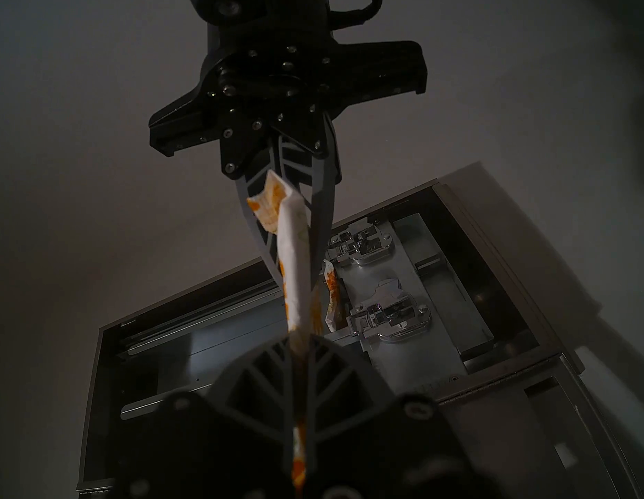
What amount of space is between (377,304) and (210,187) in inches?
19.47

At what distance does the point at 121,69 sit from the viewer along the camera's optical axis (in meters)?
0.540

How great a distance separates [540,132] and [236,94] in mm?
604

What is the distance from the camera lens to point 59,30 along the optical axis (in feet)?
1.541

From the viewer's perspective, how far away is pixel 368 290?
0.456m

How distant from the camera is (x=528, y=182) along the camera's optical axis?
20.16 inches

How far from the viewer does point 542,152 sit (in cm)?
53.6

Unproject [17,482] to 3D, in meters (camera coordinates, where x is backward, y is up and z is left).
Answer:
(-0.513, -0.494, 0.632)

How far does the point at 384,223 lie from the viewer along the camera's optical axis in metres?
0.511

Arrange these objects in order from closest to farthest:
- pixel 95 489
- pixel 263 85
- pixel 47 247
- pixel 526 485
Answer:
pixel 263 85 → pixel 526 485 → pixel 95 489 → pixel 47 247

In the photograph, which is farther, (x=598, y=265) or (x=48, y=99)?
(x=48, y=99)

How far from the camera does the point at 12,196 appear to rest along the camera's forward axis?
2.085 feet

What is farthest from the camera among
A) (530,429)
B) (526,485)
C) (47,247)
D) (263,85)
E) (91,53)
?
(47,247)

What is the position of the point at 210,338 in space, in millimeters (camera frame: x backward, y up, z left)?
(-596, -164, 202)

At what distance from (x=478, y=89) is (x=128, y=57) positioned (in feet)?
2.278

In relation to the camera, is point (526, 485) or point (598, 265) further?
point (598, 265)

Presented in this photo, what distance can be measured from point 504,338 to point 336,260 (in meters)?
0.237

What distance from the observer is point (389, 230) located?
1.646 ft

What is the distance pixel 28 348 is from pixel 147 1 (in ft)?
2.896

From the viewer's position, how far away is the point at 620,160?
0.468 m

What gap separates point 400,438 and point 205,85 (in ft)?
0.540

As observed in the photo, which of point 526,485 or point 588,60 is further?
point 588,60

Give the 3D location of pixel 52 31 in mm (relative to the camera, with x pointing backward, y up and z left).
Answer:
(-467, 386, 470)
